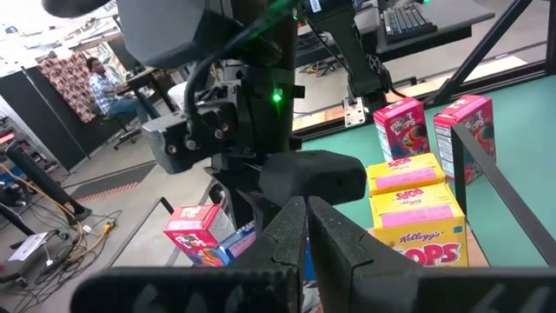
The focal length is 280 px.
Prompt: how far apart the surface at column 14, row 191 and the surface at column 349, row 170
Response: about 4273 millimeters

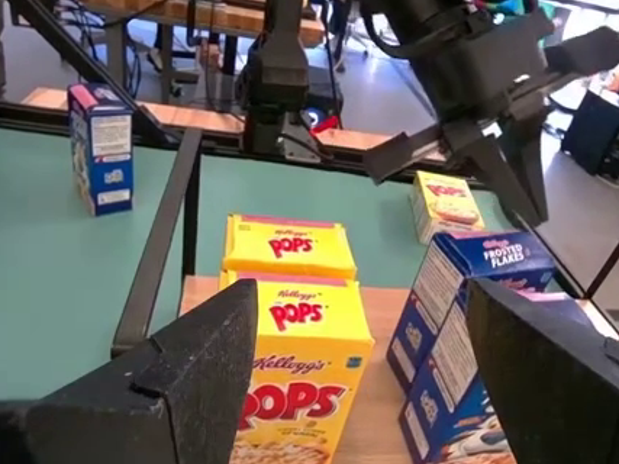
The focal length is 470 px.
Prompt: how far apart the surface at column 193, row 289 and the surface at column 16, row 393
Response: about 139 millimeters

